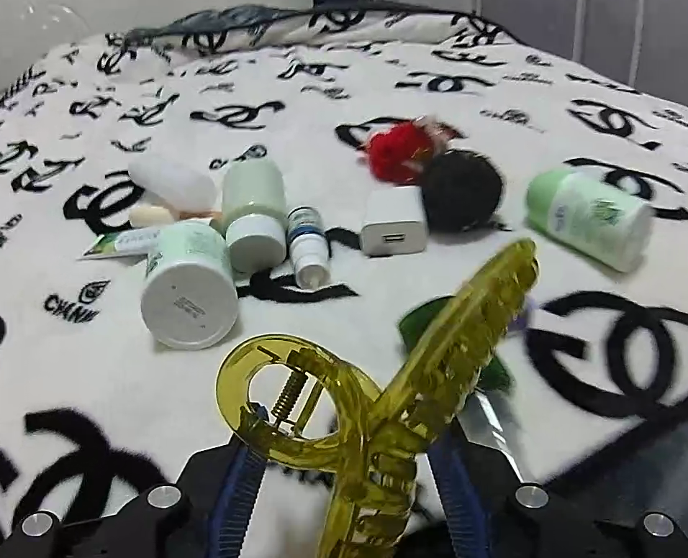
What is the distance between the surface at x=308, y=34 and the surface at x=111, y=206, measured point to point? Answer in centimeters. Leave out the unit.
63.9
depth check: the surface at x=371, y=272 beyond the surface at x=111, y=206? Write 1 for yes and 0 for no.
0
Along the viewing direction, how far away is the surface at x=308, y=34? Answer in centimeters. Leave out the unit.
79.6
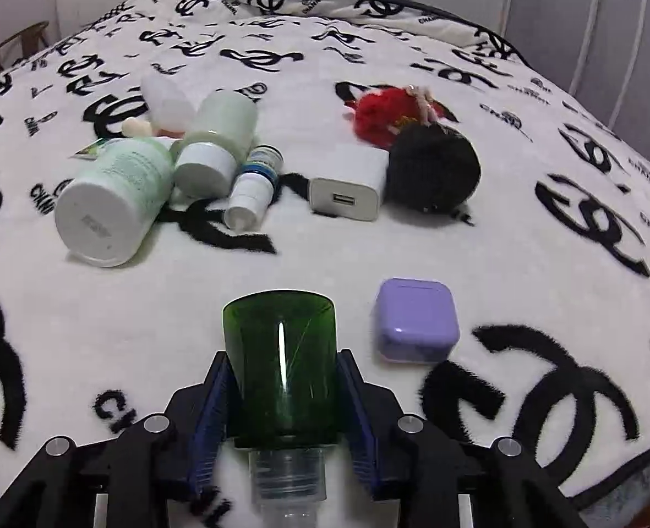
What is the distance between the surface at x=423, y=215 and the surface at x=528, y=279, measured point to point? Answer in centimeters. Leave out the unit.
6.9
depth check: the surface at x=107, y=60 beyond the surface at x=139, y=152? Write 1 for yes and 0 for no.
1
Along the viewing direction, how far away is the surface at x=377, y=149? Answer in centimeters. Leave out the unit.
20.4
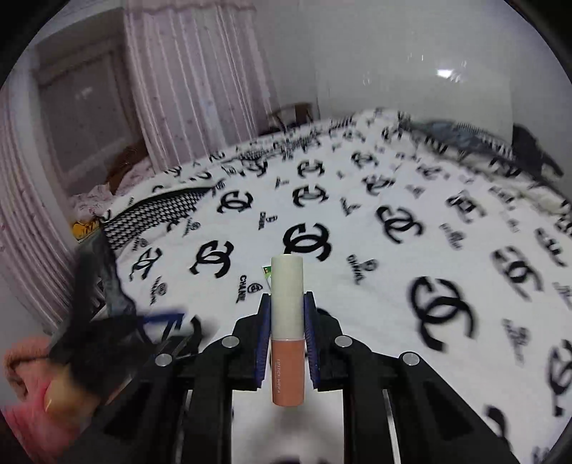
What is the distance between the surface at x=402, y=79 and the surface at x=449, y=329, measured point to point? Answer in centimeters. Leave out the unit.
191.7
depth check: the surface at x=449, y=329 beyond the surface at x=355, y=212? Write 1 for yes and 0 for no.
0
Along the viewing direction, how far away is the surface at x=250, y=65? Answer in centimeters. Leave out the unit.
168.0
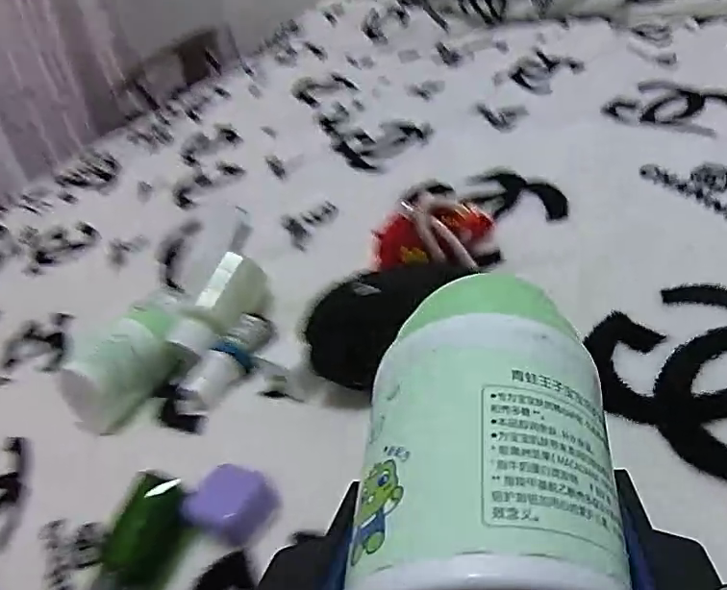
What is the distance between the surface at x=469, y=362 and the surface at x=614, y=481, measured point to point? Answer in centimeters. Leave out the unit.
3.7
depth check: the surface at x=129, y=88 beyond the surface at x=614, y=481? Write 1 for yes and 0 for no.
1
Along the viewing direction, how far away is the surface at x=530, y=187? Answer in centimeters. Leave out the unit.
36.3
